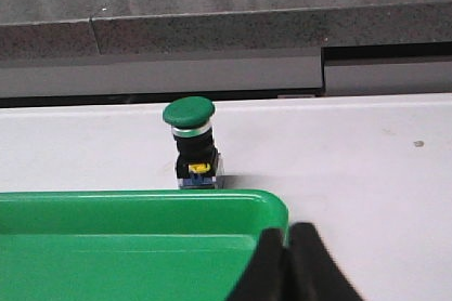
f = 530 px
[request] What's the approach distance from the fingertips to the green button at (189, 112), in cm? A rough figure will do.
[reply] 27 cm
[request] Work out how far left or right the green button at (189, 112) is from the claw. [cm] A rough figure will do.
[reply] Left 7 cm
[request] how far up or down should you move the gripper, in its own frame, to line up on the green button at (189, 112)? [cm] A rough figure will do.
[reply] Down 6 cm
